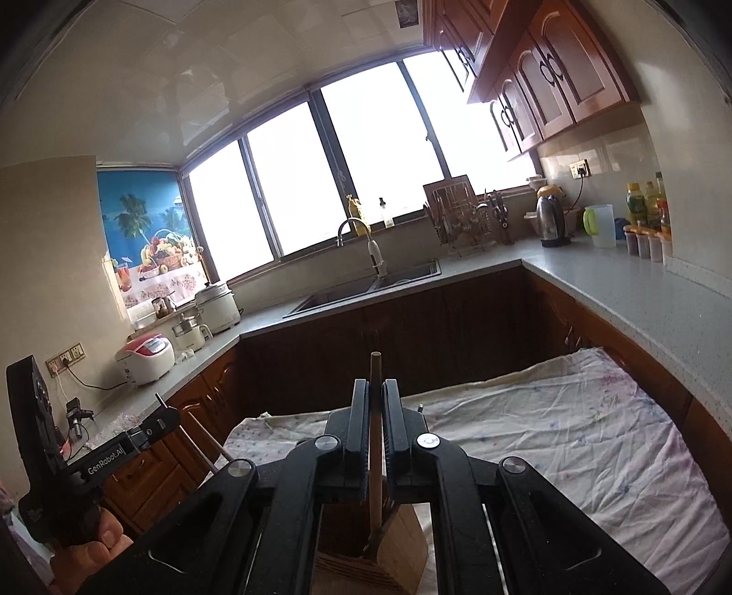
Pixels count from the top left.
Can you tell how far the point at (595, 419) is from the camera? Estimated at 0.29 m.
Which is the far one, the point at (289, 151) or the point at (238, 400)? The more distant is the point at (289, 151).
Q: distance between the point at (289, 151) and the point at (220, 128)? Roughly 0.68 m in a straight line.
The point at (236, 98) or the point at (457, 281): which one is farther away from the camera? Farther: the point at (236, 98)
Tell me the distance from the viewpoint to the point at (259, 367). Its depth is about 1.43 m.
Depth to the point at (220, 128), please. Close to 1.65 m.
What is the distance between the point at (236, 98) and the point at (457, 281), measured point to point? Roughly 1.87 m in a straight line.
